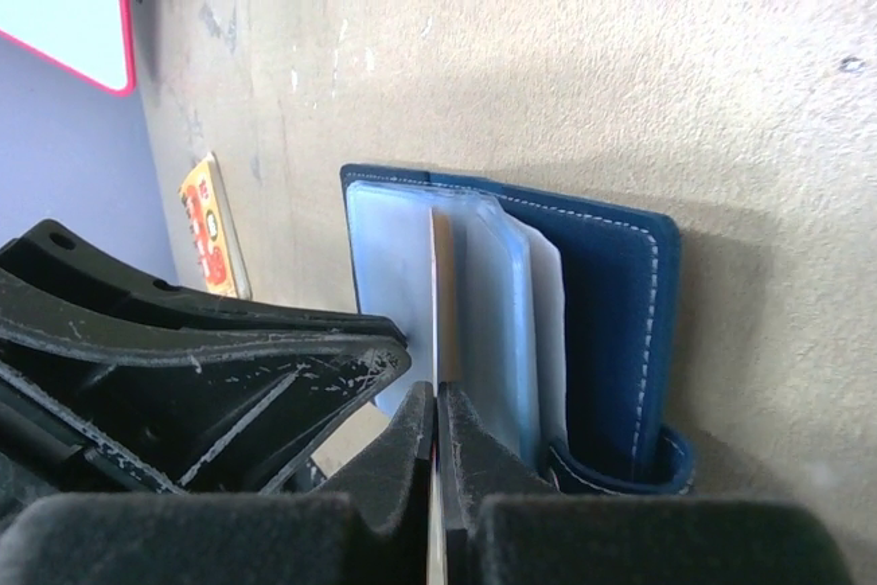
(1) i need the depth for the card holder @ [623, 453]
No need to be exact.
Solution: 5 inches.
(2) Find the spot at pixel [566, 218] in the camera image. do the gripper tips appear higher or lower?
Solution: Lower.
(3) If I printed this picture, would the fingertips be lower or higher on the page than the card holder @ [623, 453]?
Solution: Higher.
